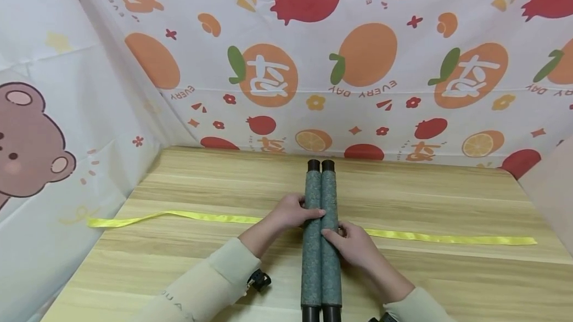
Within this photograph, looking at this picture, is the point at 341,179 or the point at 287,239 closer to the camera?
the point at 287,239

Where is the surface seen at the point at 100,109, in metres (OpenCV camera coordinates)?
(-0.355, -0.110, 0.503)

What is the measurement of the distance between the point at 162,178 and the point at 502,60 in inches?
31.42

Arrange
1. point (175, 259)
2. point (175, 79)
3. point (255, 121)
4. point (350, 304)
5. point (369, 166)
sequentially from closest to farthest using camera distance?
point (350, 304), point (175, 259), point (175, 79), point (255, 121), point (369, 166)

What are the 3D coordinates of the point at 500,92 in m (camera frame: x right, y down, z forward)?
(0.461, -0.164, 0.553)

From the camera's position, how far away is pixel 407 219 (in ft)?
1.956

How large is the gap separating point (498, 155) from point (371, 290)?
1.796 ft

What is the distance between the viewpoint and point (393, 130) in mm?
652

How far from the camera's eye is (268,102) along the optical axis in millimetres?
596

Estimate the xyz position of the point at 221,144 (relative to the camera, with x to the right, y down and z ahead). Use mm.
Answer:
(-188, -54, 752)

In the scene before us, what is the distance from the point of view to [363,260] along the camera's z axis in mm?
427

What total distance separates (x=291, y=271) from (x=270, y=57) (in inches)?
18.50

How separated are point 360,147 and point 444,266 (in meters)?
0.361

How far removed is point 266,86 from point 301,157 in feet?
0.873

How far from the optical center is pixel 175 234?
0.559m

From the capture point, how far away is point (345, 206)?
0.623 m

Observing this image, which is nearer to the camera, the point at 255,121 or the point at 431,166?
the point at 255,121

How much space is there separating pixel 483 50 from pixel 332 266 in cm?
52.8

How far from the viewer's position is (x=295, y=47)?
0.491 m

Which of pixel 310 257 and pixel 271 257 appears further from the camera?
pixel 271 257

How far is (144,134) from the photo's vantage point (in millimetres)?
622

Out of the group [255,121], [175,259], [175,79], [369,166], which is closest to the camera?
[175,259]

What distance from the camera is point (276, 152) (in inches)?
29.85
